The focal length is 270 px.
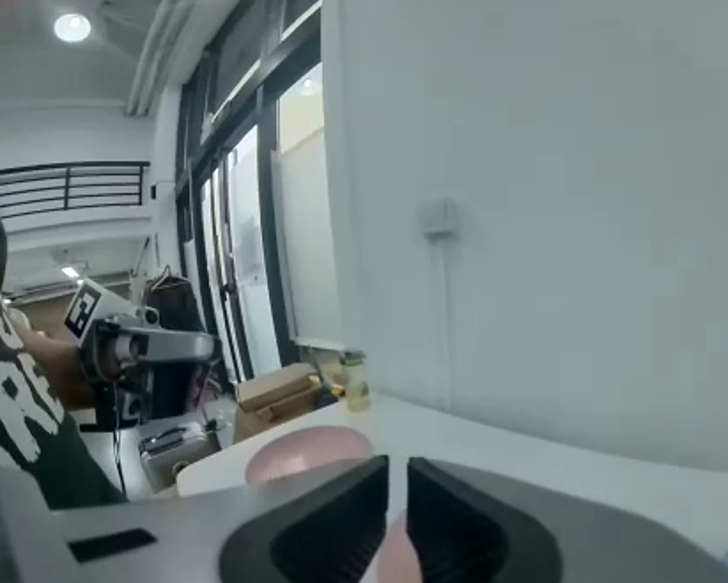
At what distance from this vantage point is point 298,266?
166.0 centimetres

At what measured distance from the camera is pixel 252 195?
1927 mm

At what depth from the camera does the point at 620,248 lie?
1.257 ft

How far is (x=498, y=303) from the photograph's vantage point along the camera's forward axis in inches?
22.22

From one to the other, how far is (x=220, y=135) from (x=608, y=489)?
3057 mm

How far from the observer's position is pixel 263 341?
6.791 feet

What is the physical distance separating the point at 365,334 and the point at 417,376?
0.214m

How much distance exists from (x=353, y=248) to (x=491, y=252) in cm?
41.5

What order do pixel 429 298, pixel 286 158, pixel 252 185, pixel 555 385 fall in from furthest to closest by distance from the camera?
pixel 252 185
pixel 286 158
pixel 429 298
pixel 555 385

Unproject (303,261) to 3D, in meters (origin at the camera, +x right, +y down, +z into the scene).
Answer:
(-0.362, -0.183, 1.614)

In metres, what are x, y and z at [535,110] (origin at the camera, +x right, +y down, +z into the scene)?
(0.356, -0.407, 0.462)

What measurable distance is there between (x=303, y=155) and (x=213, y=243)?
4.605ft

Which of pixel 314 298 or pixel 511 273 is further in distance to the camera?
pixel 314 298

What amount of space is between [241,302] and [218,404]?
4.144 ft

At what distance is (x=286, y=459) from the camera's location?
1.629 feet

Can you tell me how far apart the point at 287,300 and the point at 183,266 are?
9.197 feet

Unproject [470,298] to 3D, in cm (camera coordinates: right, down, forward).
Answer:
(25.4, 1.4, 61.1)

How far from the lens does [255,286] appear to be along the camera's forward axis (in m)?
2.010

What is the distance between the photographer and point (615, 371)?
0.392 meters

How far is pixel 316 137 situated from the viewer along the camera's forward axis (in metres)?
1.442

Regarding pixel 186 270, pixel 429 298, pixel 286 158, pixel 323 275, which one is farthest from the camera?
pixel 186 270

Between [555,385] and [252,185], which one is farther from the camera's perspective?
[252,185]

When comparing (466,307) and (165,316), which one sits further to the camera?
(165,316)
